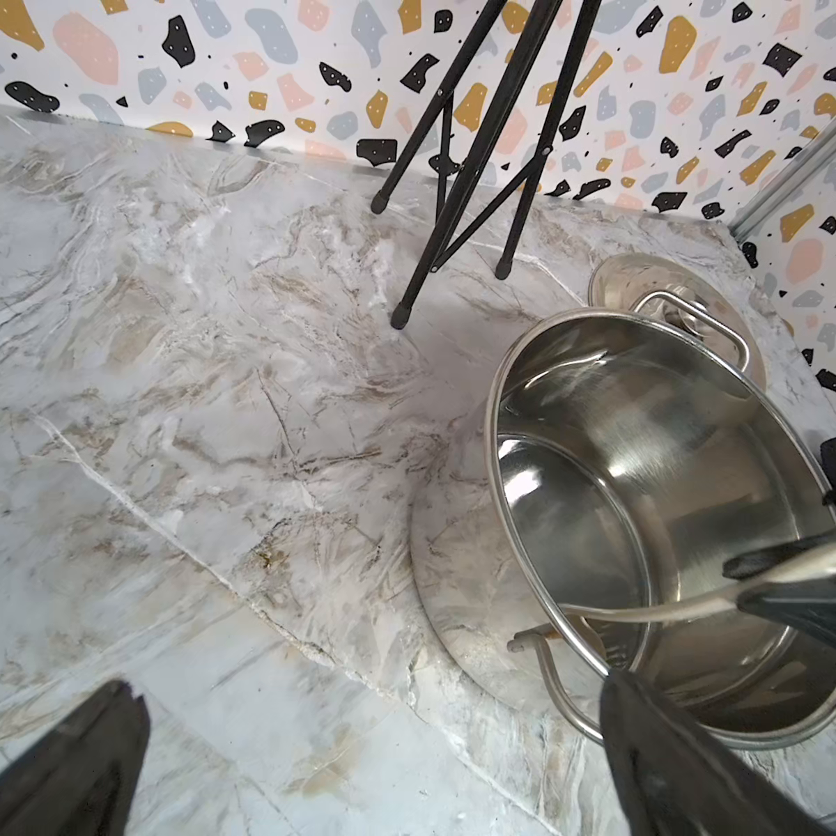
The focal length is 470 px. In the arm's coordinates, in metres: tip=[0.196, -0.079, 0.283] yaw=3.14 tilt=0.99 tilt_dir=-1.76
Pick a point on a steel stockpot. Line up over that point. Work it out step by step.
Steel stockpot: at (618, 434)
Going straight down, the gripper lands at: (270, 704)
Gap right in the image ≈ 0.295 m
Gap up in the image ≈ 0.206 m
Image right, in the arm's axes = (cos(yaw), sin(yaw)) = (cos(3.14), sin(3.14)) = (-1.000, 0.002)
Image up, in the arm's axes = (-sin(yaw), cos(yaw)) = (-0.002, -1.000)
Move = gap right * image right + gap up * image up = 0.295 * (-1.000, 0.002) + 0.206 * (-0.002, -1.000) = (-0.295, -0.205) m
Target = tip + move = (0.196, -0.079) + (-0.295, -0.205) = (-0.099, -0.284) m
Distance to move = sqrt((-0.295)^2 + (-0.205)^2) = 0.359 m
Lined up before moving (within 0.02 m)? 0.359 >= 0.02, so no
